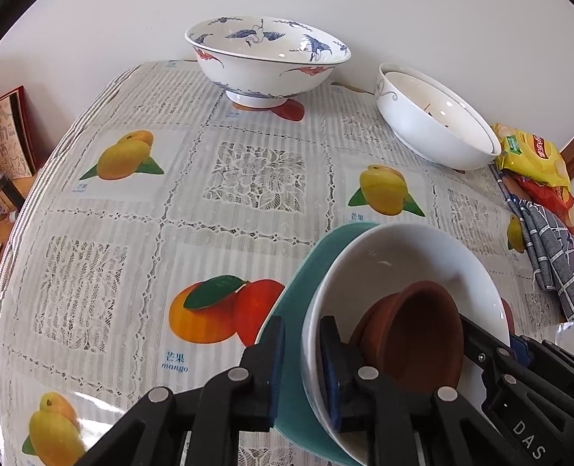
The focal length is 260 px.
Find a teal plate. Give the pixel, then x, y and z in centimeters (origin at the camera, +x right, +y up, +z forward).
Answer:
(306, 269), at (1.0, -2.0, 14.0)

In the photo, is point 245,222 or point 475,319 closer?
point 475,319

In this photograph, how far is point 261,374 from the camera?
7.3 cm

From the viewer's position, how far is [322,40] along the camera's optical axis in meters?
0.267

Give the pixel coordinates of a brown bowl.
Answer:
(416, 337)

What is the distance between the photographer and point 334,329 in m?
0.094

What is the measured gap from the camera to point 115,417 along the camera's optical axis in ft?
0.339

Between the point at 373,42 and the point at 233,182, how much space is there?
320mm

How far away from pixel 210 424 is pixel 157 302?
0.116 meters

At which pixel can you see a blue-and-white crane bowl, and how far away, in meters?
[267, 61], 0.185 meters

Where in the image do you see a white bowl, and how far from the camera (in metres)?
(407,256), 0.125 metres

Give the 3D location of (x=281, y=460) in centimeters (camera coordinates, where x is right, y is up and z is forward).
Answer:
(-0.6, -13.5, 11.3)

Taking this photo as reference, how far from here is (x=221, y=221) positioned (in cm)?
18.7

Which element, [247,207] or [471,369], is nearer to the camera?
[471,369]

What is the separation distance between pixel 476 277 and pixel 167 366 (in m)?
0.189

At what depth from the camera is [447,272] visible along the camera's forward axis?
125mm

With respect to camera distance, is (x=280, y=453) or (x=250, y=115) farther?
(x=250, y=115)

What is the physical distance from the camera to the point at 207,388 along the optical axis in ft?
0.213

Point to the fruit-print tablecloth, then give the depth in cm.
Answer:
[136,227], 17.1 cm

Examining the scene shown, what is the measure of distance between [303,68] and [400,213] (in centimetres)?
16.1

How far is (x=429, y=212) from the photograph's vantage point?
0.241m

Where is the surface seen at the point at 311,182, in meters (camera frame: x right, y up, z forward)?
(0.021, 0.044, 0.223)
